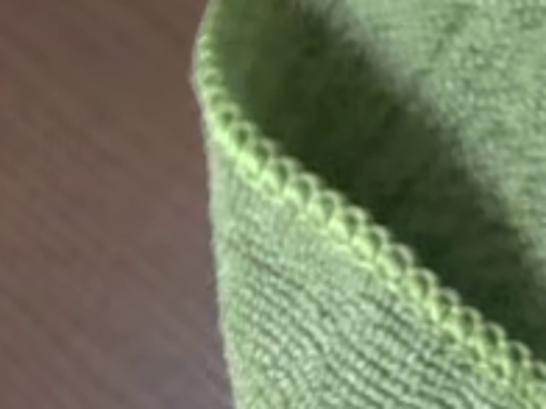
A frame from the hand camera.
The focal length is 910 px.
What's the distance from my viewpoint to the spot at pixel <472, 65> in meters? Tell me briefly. Estimated at 0.100 m.
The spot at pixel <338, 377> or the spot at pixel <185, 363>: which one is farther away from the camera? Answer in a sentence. That's the spot at pixel <185, 363>.
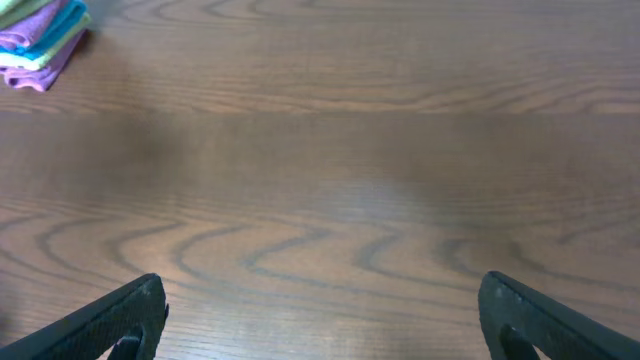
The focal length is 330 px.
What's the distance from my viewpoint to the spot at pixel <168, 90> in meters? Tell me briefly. Estimated at 0.537 m.
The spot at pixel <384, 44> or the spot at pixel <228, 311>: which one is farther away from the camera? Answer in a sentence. That's the spot at pixel <384, 44>.
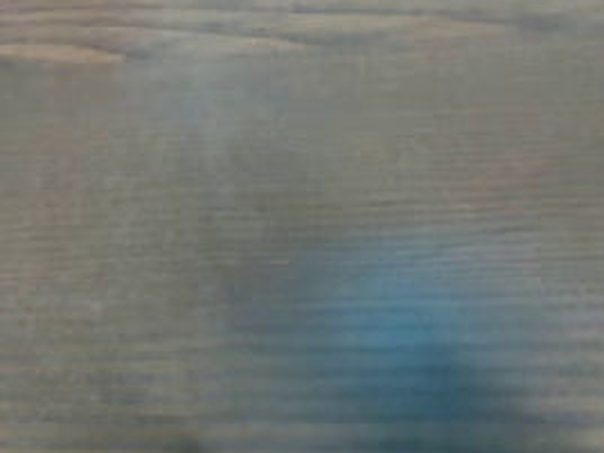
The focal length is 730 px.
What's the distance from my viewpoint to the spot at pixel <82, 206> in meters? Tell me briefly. Estimated at 0.250 m.
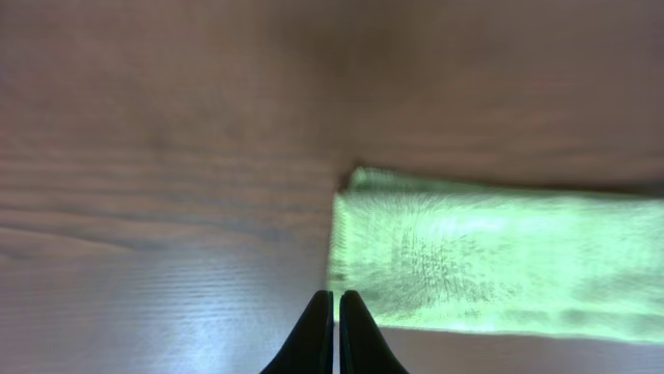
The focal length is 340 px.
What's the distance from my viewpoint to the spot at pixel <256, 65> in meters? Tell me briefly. Estimated at 0.249 m.
